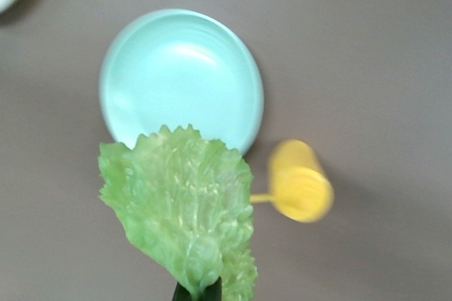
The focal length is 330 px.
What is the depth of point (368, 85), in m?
0.373
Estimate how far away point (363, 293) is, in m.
0.443
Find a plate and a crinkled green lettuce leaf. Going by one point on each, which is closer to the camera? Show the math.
Plate: pixel (176, 69), depth ~ 40.5 cm
Crinkled green lettuce leaf: pixel (176, 190), depth ~ 16.3 cm
Compare the depths: 16.3 < 40.5
Closer to the camera: crinkled green lettuce leaf
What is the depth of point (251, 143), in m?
0.418
